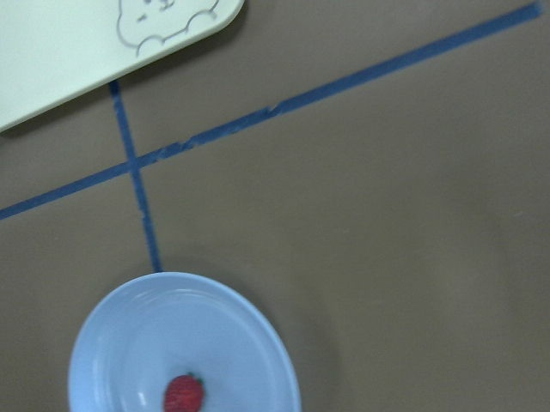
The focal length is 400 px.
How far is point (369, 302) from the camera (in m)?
0.300
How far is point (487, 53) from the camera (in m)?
0.278
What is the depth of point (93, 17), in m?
0.365
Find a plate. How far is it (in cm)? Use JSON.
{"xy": [167, 325], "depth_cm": 34.0}
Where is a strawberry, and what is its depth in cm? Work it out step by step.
Position in the image: (184, 395)
Edge pixels: (165, 393), (203, 393)
Apparent span = 203 - 165 = 38 px
Real span ~ 3.4 cm
Distance from the camera = focal length * real span / apparent span = 400 * 3.4 / 38 = 35.8 cm
